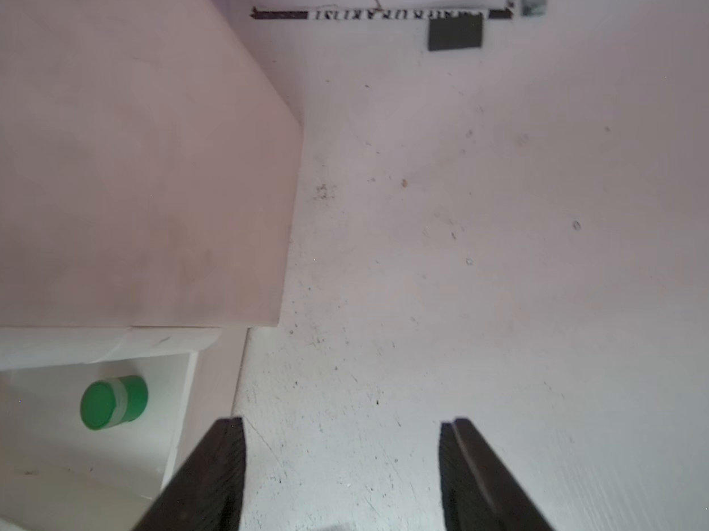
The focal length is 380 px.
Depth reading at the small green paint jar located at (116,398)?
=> approx. 29.5 centimetres
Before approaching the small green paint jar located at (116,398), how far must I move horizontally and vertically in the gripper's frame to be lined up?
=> left 18.2 centimetres and down 15.6 centimetres
